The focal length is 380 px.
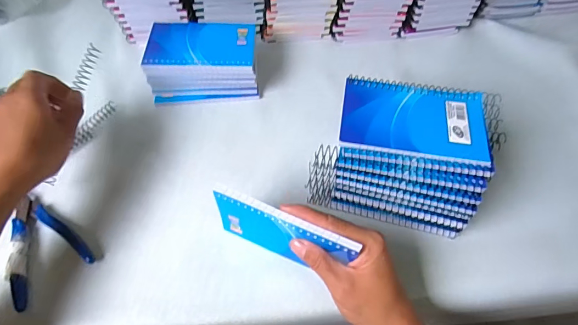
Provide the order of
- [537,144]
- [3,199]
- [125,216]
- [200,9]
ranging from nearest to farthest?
[3,199]
[125,216]
[537,144]
[200,9]

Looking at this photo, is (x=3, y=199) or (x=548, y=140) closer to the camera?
(x=3, y=199)

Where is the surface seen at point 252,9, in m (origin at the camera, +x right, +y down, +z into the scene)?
(-0.050, -0.208, 0.512)

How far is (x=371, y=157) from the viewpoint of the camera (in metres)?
0.334

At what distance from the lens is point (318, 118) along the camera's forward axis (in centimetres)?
45.8

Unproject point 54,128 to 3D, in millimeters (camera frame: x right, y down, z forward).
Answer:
(-210, -31, 336)

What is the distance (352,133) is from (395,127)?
41mm

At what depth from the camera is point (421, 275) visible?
359 mm

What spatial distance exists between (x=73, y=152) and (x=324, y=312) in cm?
32.4

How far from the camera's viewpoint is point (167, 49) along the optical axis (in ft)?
1.488

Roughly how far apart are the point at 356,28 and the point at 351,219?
29.1cm

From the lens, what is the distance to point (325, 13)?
51.8 cm

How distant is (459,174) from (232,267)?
22.3 centimetres

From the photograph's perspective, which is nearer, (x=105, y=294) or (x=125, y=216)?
(x=105, y=294)

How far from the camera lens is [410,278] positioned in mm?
357

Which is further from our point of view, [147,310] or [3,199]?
[147,310]

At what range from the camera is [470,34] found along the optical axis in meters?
0.561

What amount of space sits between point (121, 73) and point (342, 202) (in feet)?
1.094

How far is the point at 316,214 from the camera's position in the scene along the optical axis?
30.3cm

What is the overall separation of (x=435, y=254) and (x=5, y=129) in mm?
401

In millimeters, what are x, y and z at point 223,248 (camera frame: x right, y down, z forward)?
(-64, 84, 368)

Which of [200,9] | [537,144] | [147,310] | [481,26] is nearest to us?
[147,310]

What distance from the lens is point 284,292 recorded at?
1.144ft
